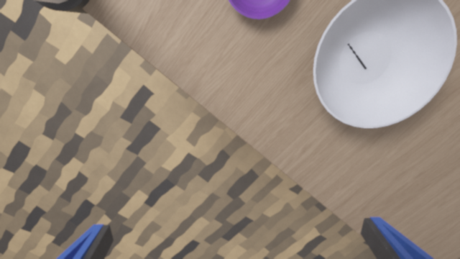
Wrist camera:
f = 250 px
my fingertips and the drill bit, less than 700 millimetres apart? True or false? true
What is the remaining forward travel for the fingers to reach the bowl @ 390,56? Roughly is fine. 314 millimetres forward.
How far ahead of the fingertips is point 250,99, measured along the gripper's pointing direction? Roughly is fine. 321 millimetres ahead.
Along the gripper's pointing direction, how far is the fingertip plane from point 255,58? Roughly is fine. Still 321 millimetres.
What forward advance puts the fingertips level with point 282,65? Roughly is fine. Looks like 321 millimetres.
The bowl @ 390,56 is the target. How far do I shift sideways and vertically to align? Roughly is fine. Move the gripper 243 millimetres to the right and 23 millimetres up.
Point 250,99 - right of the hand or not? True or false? true
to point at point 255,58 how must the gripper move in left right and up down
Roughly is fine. Shift 42 millimetres to the right and 19 millimetres up.
